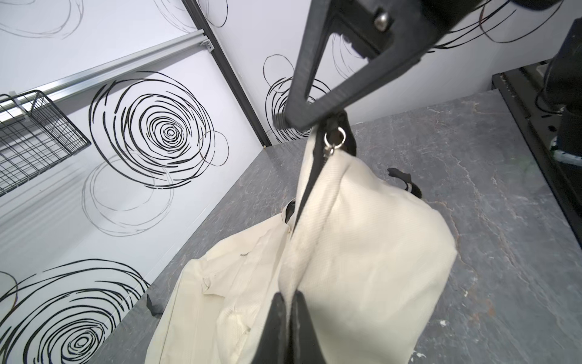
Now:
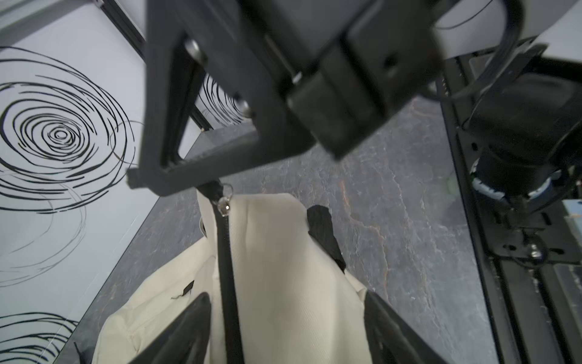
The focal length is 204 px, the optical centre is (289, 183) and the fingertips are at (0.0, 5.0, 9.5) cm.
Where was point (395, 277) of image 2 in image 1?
[467, 241]
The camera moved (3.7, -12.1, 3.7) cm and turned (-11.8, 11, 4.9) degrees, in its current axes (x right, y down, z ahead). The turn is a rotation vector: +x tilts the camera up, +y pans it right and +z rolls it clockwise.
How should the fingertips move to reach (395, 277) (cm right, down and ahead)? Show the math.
In image 1: (467, 241)
Lens distortion: small
Corrected for the turn = (467, 241) rotated by (11.8, -11, -4.9) degrees = (406, 182)
Shift in y = 182 - 277 = -95 px
Pixels from centre = 182 - 183 = -1 px
Depth = (focal length · move down - pixels from centre · move ahead) / shift = (204 · (-12.1) - (-1) · 3.7) / (-95) = (-2468.4 - (-3.7)) / (-95) = -2464.7 / (-95) = 25.9 cm
Right of the camera ≈ 13.5 cm
Down from the camera ≈ 11.2 cm
From the fingertips = (right, down, depth) - fingertips = (13.5, 11.2, 25.9) - (0.0, 5.0, 9.5) = (13.5, 6.2, 16.4) cm
Between the fingers? no
